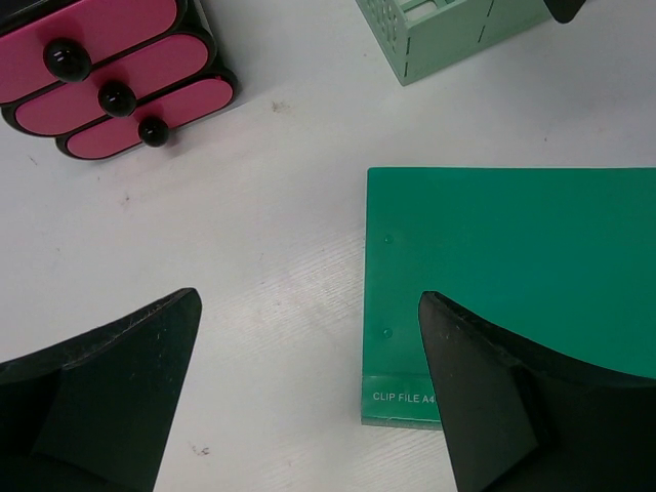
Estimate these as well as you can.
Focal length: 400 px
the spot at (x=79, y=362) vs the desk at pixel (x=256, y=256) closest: The spot at (x=79, y=362).
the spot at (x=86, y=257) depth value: 43.1 centimetres.
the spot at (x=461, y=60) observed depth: 41.1 centimetres.
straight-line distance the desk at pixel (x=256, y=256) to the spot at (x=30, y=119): 23.2 centimetres.
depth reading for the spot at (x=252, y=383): 38.6 centimetres.
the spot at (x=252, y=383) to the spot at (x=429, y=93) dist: 34.0 centimetres.
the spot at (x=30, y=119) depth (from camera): 34.5 centimetres.
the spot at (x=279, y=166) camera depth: 41.9 centimetres.
